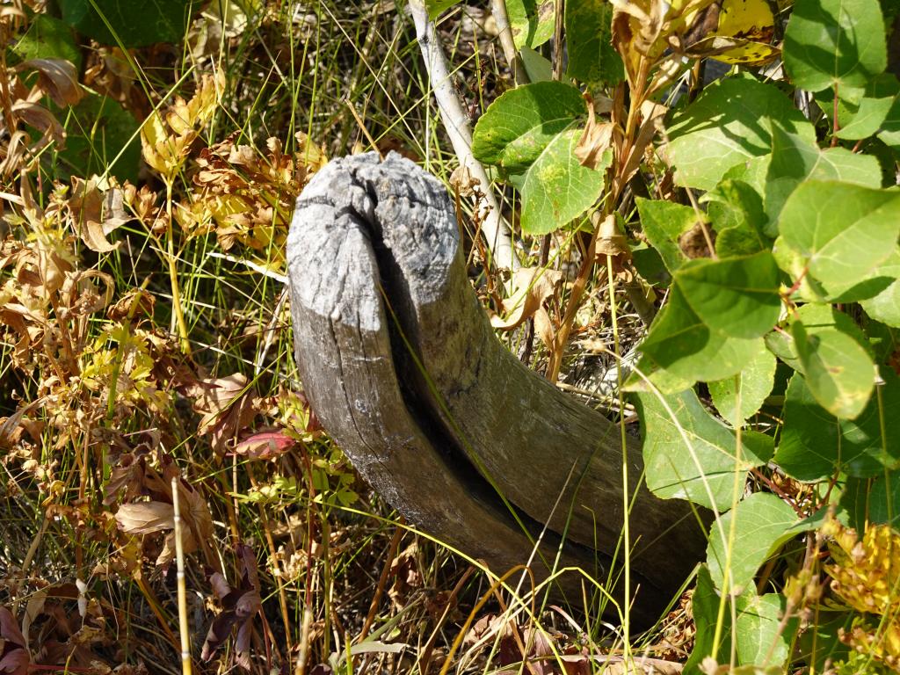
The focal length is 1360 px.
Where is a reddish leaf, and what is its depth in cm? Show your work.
Location: (264, 445)
Opposite edges: (234, 450), (295, 440)
Size in pixels = sqrt((295 - 234)**2 + (450 - 440)**2) = 62 px
Actual size ~ 4.5 cm
Depth = focal length * actual size / size in pixels = 1360 * 4.5 / 62 = 98.7 cm
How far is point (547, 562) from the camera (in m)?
0.982
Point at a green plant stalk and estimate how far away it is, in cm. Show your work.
Location: (625, 459)
Opposite edges: (606, 254), (628, 664)
Size in pixels = sqrt((628 - 606)**2 + (664 - 254)**2) = 411 px
Actual size ~ 26.3 cm
Depth = focal length * actual size / size in pixels = 1360 * 26.3 / 411 = 87.0 cm
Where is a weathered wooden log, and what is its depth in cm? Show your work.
Location: (456, 391)
Opposite edges: (298, 200), (650, 619)
Size in pixels = sqrt((650 - 298)**2 + (619 - 200)**2) = 547 px
Actual size ~ 35.1 cm
Depth = focal length * actual size / size in pixels = 1360 * 35.1 / 547 = 87.3 cm
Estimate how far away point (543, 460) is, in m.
0.939
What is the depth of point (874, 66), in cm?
83.0
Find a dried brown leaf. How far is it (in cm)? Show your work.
Location: (235, 608)
Opposite edges: (209, 660), (250, 547)
Size in pixels = sqrt((250 - 209)**2 + (660 - 547)**2) = 120 px
Actual size ~ 8.2 cm
Depth = focal length * actual size / size in pixels = 1360 * 8.2 / 120 = 92.9 cm
